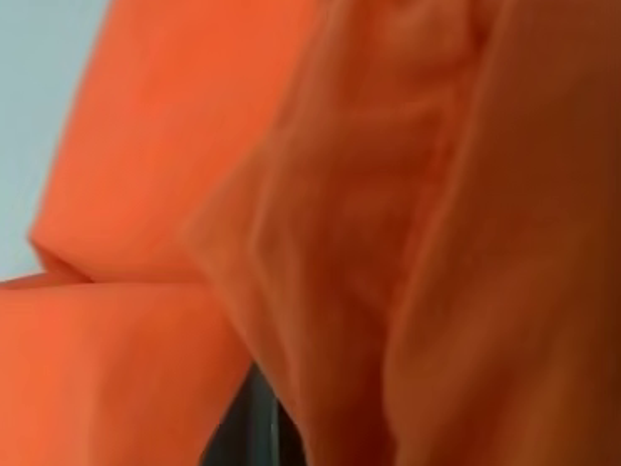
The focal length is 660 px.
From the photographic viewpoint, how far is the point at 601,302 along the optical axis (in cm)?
8.5

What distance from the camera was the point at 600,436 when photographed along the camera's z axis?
76mm

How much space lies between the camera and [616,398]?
3.15 inches

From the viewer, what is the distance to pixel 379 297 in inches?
2.81
